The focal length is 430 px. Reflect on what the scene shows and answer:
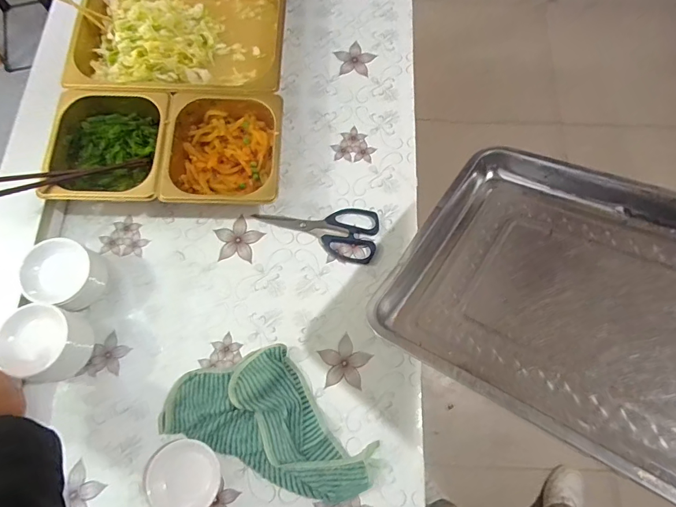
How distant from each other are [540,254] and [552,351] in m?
0.13

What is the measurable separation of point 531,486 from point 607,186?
1022mm

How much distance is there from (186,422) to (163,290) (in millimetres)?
185

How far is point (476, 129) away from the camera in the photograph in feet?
5.13

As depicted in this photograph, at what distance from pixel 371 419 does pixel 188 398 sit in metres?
0.24

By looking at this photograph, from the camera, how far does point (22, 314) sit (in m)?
0.51

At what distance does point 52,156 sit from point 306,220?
37.0 cm

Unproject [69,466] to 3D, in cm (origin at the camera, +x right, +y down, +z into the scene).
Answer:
(-33.1, 26.3, 52.4)

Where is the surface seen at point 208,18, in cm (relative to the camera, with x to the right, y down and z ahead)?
(-22.8, -41.4, 74.7)

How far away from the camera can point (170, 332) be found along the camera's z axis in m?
0.59

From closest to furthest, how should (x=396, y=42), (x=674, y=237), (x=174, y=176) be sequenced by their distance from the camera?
(x=674, y=237)
(x=174, y=176)
(x=396, y=42)

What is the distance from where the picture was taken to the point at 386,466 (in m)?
0.54

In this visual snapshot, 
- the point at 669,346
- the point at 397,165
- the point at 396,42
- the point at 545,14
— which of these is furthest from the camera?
the point at 545,14

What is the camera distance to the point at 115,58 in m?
0.69

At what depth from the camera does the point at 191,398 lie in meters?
0.55

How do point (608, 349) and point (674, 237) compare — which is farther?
point (674, 237)

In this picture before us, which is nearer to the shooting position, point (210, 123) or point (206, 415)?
point (206, 415)

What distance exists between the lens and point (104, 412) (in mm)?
551

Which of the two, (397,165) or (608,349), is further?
(397,165)

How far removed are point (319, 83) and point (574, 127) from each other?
1352 mm

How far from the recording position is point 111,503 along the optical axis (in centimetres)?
51.7

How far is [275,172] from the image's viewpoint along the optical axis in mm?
596

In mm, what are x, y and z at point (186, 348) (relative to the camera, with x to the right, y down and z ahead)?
(-207, 130, 580)
